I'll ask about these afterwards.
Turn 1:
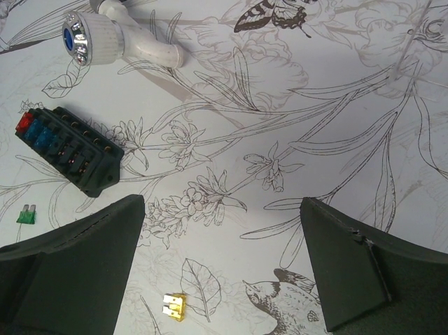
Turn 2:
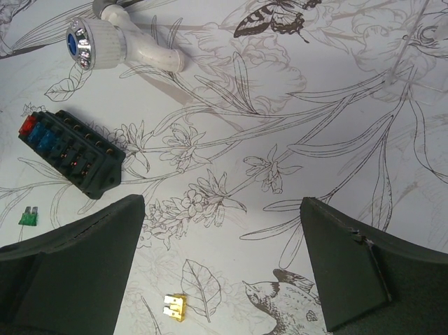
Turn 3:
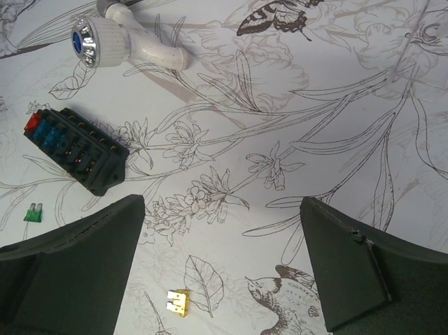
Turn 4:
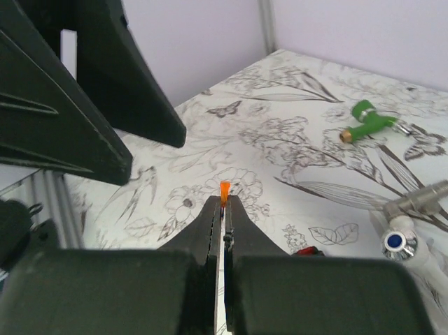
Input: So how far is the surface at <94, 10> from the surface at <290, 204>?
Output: 14.1in
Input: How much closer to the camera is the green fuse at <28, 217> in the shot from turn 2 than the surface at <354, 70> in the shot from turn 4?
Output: 14.8in
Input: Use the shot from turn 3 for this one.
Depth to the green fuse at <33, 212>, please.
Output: 11.1in
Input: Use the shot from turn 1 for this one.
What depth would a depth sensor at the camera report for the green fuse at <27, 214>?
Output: 10.8in
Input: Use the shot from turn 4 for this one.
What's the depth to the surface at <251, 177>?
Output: 19.4in
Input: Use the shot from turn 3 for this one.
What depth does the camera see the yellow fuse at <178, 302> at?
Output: 8.9in
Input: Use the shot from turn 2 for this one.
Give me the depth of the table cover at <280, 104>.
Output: 8.9in
